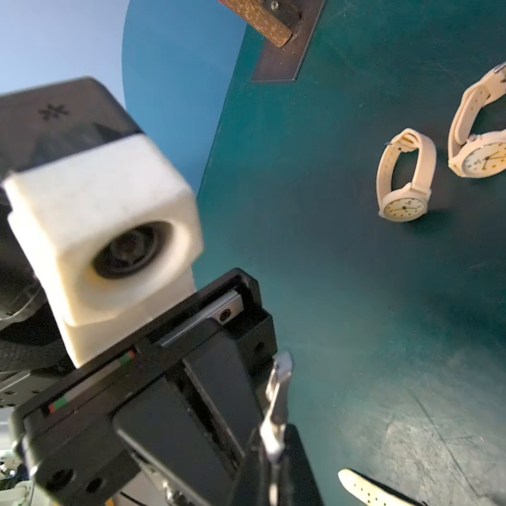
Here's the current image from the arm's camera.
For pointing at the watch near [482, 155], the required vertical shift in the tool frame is up.
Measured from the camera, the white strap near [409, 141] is 260mm away.
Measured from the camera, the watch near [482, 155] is 203mm away.
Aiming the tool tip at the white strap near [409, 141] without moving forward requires 112mm to the right and 58mm up.
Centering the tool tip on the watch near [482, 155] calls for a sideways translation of 135mm to the right.
